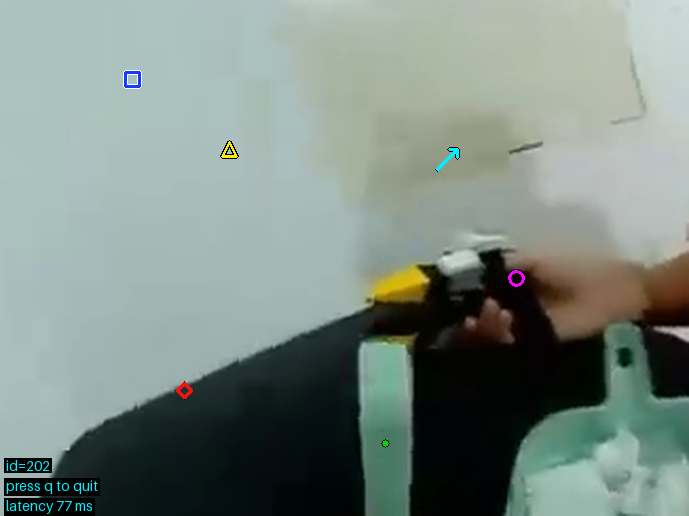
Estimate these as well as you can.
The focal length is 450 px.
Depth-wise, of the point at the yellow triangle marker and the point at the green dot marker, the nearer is the point at the green dot marker.
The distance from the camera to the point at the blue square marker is 54.1 cm.
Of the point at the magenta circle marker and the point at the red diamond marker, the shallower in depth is the point at the magenta circle marker.
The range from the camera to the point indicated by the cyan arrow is 64.6 cm.
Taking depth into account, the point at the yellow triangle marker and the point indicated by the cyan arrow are 32.9 cm apart.
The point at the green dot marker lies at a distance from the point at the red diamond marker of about 57.1 cm.
